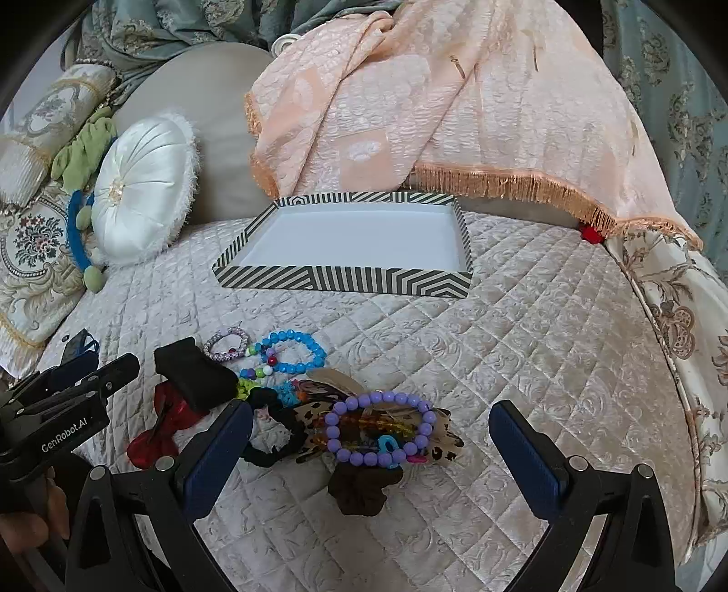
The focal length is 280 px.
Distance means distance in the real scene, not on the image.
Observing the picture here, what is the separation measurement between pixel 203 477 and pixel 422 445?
0.14m

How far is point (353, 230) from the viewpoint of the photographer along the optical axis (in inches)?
17.26

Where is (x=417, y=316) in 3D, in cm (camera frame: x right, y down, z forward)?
(5.6, 2.1, 29.2)

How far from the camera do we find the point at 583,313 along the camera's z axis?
10.59 inches

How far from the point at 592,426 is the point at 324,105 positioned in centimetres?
58.8

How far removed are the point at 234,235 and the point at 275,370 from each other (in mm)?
359

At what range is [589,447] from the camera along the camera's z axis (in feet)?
0.50

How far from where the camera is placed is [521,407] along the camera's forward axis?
0.649 ft

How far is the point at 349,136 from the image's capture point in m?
0.44

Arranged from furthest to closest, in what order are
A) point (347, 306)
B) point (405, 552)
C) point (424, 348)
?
point (347, 306)
point (424, 348)
point (405, 552)

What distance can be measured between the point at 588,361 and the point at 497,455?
0.498 feet

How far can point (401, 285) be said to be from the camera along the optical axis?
309 millimetres

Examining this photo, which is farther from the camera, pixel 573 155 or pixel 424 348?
pixel 573 155

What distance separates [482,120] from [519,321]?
33.4cm

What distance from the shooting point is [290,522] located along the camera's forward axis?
0.14m

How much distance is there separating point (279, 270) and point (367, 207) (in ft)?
0.77

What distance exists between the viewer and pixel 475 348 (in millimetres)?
253

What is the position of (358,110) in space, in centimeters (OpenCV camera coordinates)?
(-1.1, -33.1, 42.0)

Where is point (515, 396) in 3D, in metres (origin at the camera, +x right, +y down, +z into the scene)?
(0.131, 0.084, 0.207)

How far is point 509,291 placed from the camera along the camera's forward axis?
0.31 metres

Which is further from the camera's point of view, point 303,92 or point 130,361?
point 303,92

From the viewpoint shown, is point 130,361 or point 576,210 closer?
point 130,361

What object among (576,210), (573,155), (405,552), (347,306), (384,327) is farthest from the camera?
(576,210)
